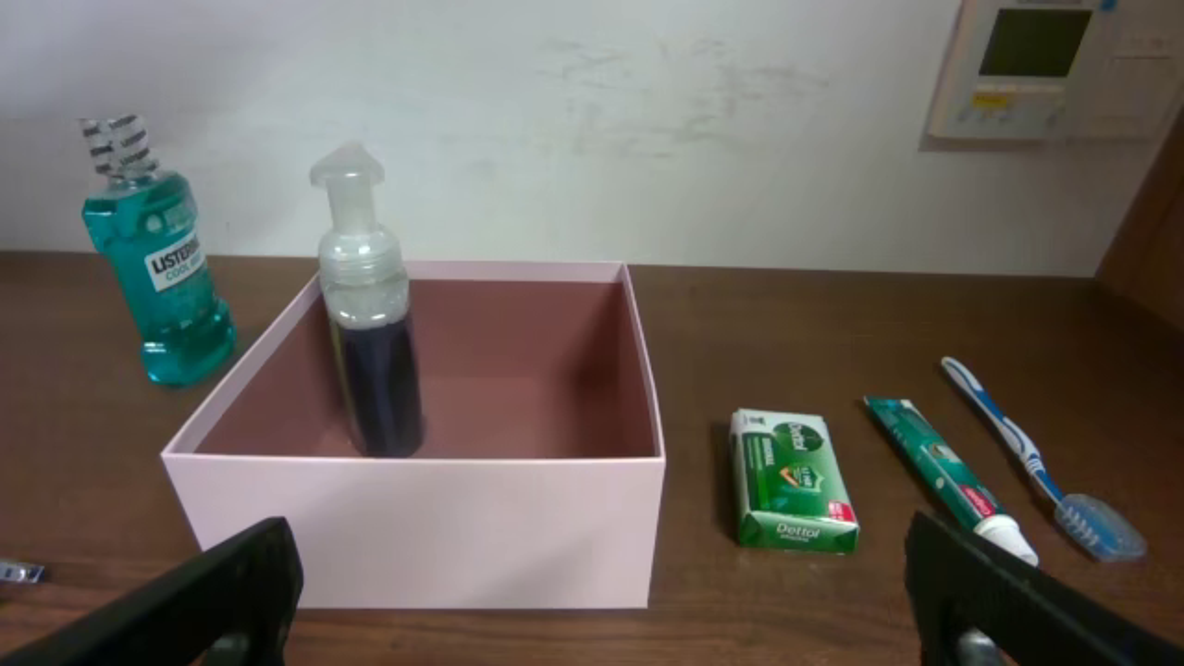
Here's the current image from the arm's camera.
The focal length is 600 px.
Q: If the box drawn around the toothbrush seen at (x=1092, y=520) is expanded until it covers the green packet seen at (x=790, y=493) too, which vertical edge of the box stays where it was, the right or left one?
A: right
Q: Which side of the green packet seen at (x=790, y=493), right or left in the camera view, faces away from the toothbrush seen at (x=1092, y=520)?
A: left
